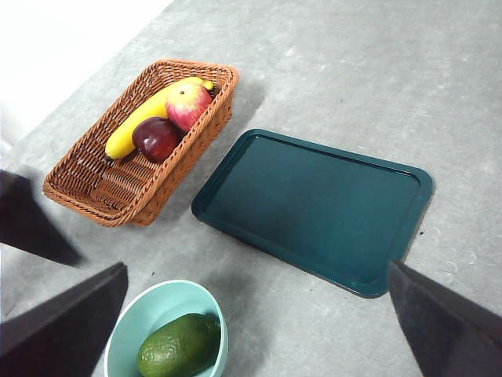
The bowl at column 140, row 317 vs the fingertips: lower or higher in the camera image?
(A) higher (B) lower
B
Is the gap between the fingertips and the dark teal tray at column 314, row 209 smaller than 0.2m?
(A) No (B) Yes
A
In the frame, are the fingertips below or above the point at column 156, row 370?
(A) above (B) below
A
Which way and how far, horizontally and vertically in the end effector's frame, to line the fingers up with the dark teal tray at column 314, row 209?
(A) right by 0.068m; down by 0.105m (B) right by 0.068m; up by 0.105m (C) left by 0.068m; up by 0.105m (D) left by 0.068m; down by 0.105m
A
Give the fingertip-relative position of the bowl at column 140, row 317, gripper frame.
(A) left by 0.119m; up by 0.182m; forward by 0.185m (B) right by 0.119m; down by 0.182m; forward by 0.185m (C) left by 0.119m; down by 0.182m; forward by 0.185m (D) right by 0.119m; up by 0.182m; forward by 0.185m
C
